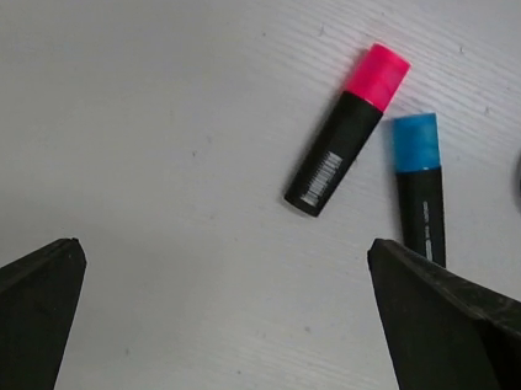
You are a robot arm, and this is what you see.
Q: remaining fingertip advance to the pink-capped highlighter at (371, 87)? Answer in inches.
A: roughly 5.4 in
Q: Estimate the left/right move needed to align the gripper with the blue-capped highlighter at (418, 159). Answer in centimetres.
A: right: 10.7 cm
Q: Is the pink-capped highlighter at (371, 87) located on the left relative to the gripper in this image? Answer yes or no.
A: no
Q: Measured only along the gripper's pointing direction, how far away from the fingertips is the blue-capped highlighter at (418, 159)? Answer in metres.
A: roughly 0.112 m
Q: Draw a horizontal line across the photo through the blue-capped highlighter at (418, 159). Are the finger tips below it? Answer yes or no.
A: yes
